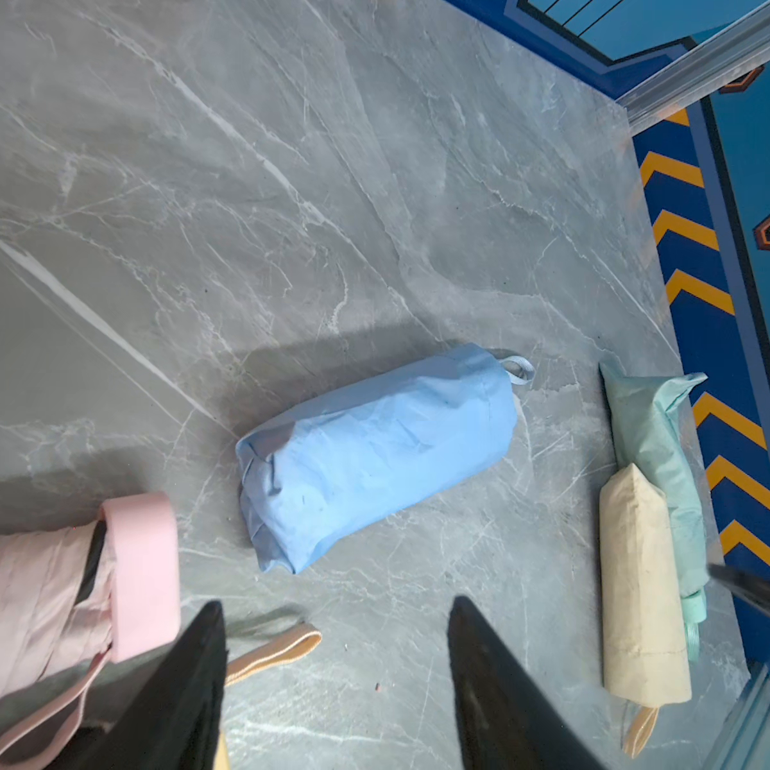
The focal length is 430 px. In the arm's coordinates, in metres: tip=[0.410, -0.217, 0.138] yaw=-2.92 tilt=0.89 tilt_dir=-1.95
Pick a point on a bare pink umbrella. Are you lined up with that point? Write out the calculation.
Bare pink umbrella: pixel (5, 600)
Going straight down, the gripper lands at: (186, 554)
Offset right in the image ≈ -0.062 m
Offset up in the image ≈ -0.003 m
Image right, in the arm's axes = (cos(yaw), sin(yaw)) = (cos(-2.92), sin(-2.92)) = (-0.976, -0.220)
Image up, in the arm's axes = (-sin(yaw), cos(yaw)) = (0.220, -0.976)
Move = offset right × image right + offset up × image up = -0.062 × (-0.976, -0.220) + (-0.003) × (0.220, -0.976) = (0.060, 0.017) m
Goal = tip + move = (0.410, -0.217) + (0.060, 0.017) = (0.470, -0.200) m
Length of the move = √(0.060² + 0.017²) = 0.062 m
Lined up (within 0.02 m)? 0.062 ≥ 0.02, so no
